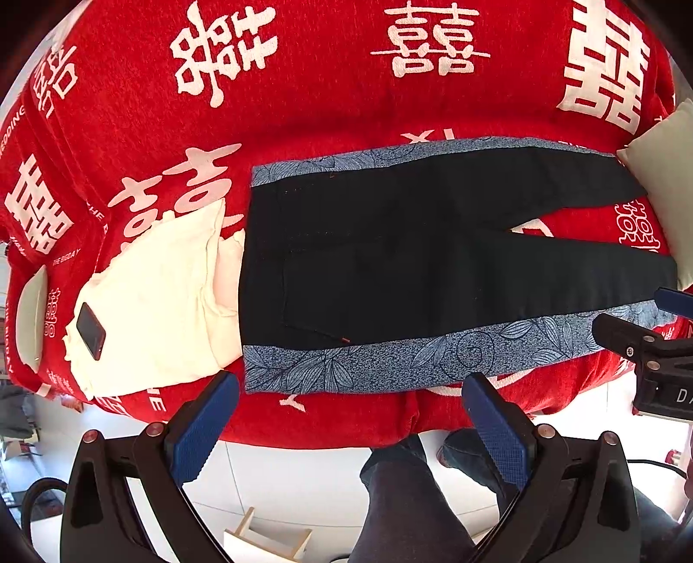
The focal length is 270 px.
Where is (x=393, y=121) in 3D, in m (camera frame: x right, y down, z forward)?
(0.081, -0.314, 0.406)

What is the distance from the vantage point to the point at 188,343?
34.4 centimetres

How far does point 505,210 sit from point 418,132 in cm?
22.1

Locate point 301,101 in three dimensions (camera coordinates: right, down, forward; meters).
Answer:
(-0.077, -0.318, 0.352)

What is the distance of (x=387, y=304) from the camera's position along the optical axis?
311mm

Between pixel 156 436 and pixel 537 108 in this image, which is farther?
pixel 537 108

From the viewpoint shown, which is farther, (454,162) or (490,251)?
(454,162)

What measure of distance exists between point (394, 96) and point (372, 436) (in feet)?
1.717

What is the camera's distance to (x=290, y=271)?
1.093 feet

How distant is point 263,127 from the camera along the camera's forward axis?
0.392 meters

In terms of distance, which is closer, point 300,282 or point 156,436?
point 156,436

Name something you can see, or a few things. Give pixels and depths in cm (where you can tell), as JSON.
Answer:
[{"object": "red blanket", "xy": [325, 108], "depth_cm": 37.1}, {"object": "dark phone", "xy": [91, 331]}, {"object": "cream garment", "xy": [165, 295], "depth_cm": 37.1}, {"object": "pants", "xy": [433, 269], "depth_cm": 30.8}]

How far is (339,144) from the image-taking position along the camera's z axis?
432 millimetres

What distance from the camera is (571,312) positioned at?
0.272 m

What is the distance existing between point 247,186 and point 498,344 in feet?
1.512

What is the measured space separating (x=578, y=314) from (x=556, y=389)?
4.38 inches

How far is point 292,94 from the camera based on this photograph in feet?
1.104

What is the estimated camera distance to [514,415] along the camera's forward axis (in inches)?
2.91
